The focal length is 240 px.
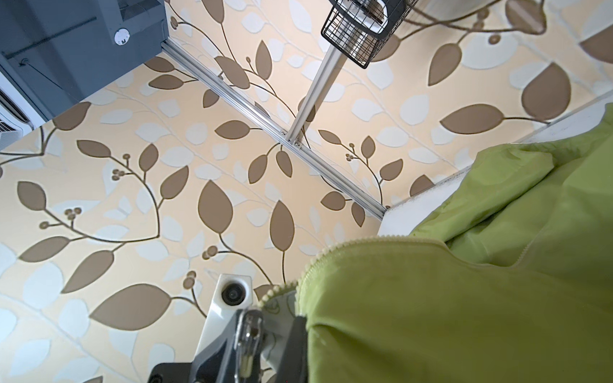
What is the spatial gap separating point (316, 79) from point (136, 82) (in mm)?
585

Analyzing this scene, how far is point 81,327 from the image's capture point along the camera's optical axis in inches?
20.85

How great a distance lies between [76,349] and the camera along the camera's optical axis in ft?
1.691

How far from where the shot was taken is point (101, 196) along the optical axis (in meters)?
0.626

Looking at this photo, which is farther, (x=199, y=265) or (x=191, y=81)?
(x=191, y=81)

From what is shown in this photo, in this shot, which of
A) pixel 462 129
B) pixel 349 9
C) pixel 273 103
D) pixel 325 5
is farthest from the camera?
pixel 273 103

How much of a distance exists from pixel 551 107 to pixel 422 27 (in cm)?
27.9

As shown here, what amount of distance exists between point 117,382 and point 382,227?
769 millimetres

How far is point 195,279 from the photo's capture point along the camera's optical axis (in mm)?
635

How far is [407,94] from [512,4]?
21.3 centimetres

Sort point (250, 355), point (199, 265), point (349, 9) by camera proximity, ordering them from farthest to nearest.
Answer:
1. point (199, 265)
2. point (349, 9)
3. point (250, 355)

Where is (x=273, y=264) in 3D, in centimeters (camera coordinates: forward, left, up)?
(72.0, 9.6, -20.3)

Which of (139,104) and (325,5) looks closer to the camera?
(325,5)

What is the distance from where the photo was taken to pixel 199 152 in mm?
757

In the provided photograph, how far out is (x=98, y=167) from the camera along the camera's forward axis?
64.6cm

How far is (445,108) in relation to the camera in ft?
1.774

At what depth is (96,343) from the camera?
52.9 cm

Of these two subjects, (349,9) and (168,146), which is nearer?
(349,9)

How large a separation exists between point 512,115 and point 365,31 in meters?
0.362

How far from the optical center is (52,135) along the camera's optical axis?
0.634m

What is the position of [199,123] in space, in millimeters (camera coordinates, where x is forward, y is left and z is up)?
(791, 349, 208)

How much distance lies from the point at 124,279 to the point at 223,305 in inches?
19.73

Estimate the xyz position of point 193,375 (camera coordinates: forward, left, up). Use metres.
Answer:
(0.177, 0.082, -0.126)
